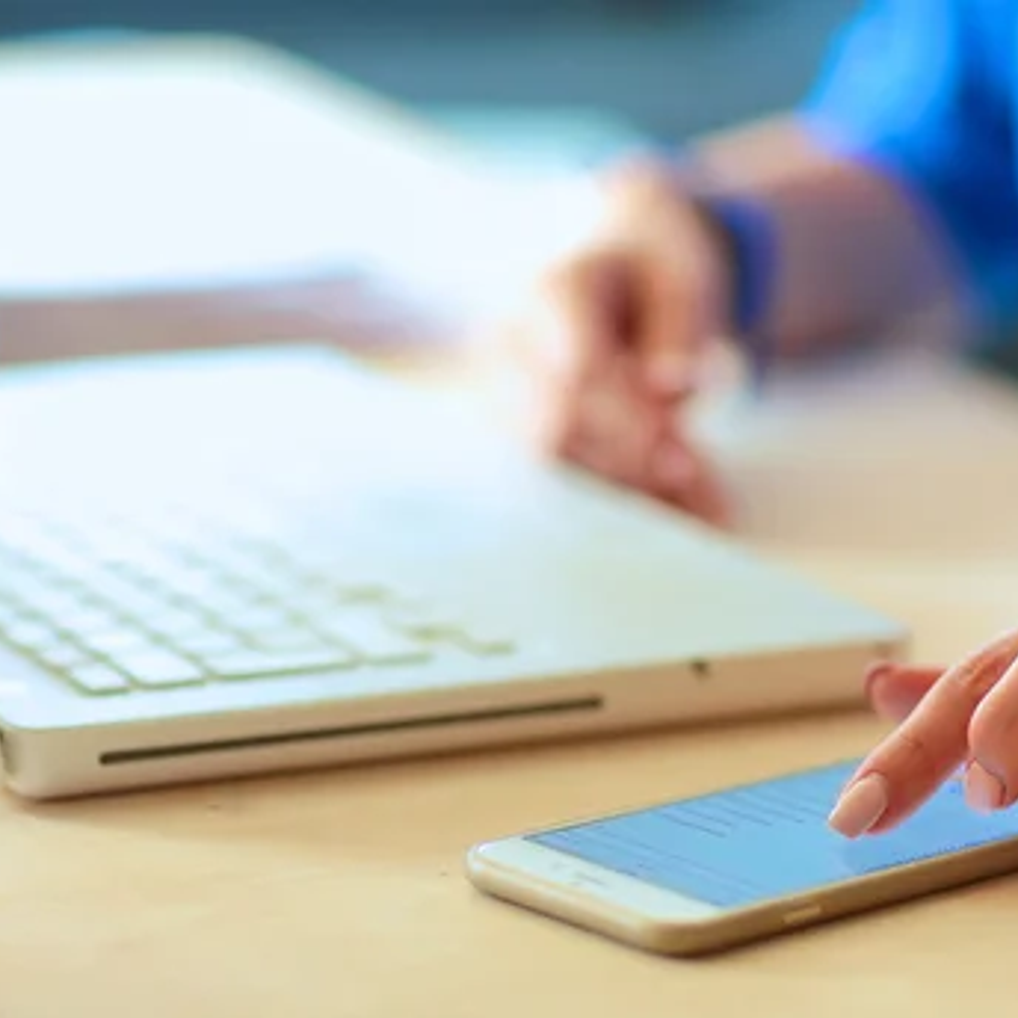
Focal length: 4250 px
**If you stretched a string from the laptop key located at 276,664 straight to the phone screen located at 776,841, how long would it be (cm)? Format: JSON**
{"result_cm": 14.6}

**If you stretched a string from point 986,865 straight to the white smartphone located at 764,859, how long would it be (cm)? Format: JSON**
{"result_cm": 5.4}

**If you stretched a string from point 836,859 straight to the laptop keyboard located at 187,605, how long would it be (cm)? Format: JSON**
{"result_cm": 21.1}

**Find the depth of the phone screen located at 776,841. Answer in cm. Format: JSON**
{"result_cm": 97.1}

**What distance separates the laptop keyboard from the camera (cm)? Format: JSON**
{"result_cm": 108.9}

**For this image, determine the depth of the white smartphone. Answer in cm. Format: JSON**
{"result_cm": 95.9}

**Find the depth of the laptop key located at 276,664. Answer in cm. Format: JSON**
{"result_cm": 104.7}

**Report the depth value at point 862,844. Answer in cm. Format: JSON**
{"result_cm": 97.0}

